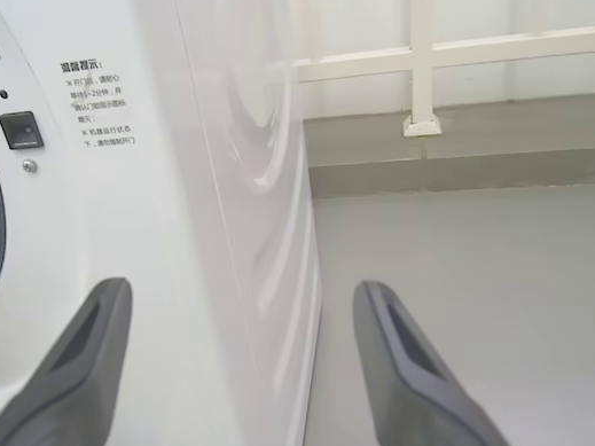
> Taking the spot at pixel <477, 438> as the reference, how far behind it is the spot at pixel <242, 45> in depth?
The range offset of the spot at pixel <242, 45> beyond the spot at pixel <477, 438> is 32.7 cm.
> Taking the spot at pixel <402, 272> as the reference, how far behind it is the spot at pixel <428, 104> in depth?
The range offset of the spot at pixel <428, 104> beyond the spot at pixel <402, 272> is 21.3 cm.
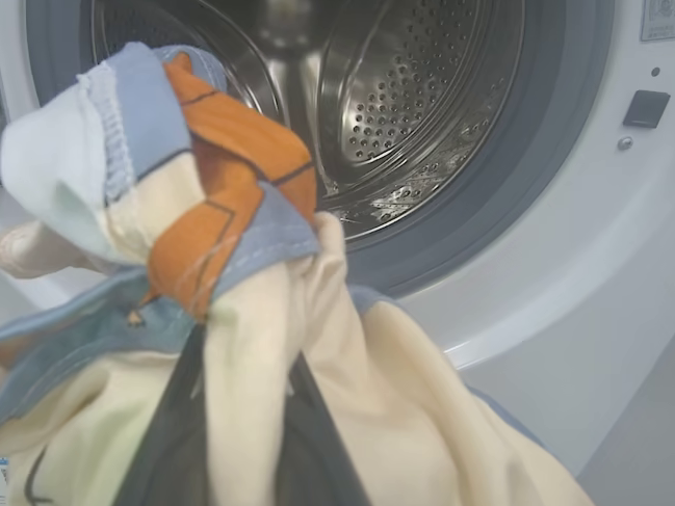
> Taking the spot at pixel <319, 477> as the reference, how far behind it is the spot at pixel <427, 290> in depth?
The range offset of the spot at pixel <427, 290> beyond the spot at pixel <319, 477> is 31.5 cm.
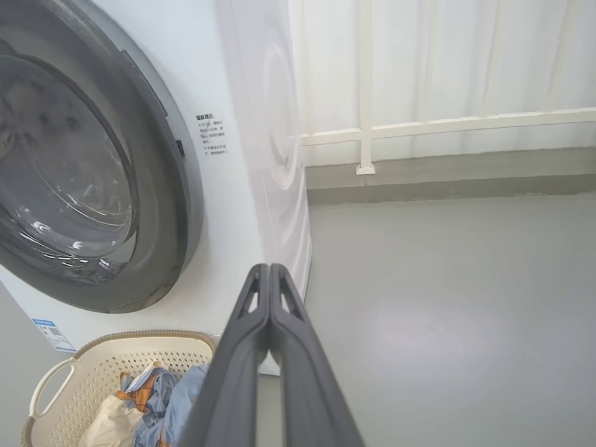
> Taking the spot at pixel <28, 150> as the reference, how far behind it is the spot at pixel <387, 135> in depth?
The range offset of the spot at pixel <387, 135> beyond the spot at pixel <28, 150> is 70.5 cm.
